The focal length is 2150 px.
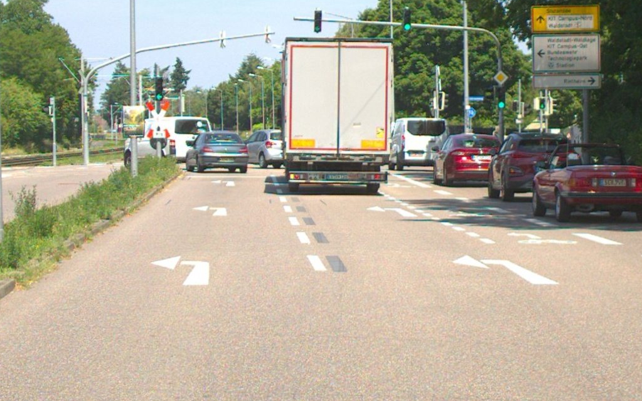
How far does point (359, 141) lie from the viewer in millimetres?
51099

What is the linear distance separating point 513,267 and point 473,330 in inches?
306

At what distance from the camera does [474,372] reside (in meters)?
13.4

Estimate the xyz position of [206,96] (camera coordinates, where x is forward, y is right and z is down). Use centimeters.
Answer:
(7278, -387, -351)

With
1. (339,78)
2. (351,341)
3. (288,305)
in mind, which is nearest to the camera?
(351,341)

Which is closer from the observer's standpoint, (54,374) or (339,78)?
(54,374)

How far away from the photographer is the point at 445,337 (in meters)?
15.7

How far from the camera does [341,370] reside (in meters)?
13.6

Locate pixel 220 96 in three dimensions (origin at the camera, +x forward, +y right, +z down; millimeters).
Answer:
(72477, -3396, -3499)

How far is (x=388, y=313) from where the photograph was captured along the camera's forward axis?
1778 centimetres

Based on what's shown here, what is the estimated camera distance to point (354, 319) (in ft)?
55.9

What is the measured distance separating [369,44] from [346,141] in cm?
238

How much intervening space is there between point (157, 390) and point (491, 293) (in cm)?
781

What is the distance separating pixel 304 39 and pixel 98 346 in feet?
119

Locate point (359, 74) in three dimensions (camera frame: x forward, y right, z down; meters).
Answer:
(51.05, 0.91, -2.99)

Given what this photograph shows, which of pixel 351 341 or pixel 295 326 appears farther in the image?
pixel 295 326

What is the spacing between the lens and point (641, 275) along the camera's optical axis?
22655 mm

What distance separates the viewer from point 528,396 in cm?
1222

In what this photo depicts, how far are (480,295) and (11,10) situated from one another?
27.9 ft

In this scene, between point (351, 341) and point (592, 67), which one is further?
point (592, 67)

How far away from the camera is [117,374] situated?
13322 millimetres

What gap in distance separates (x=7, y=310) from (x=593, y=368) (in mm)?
6156

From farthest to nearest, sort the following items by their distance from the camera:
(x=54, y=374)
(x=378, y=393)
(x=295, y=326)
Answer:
1. (x=295, y=326)
2. (x=54, y=374)
3. (x=378, y=393)
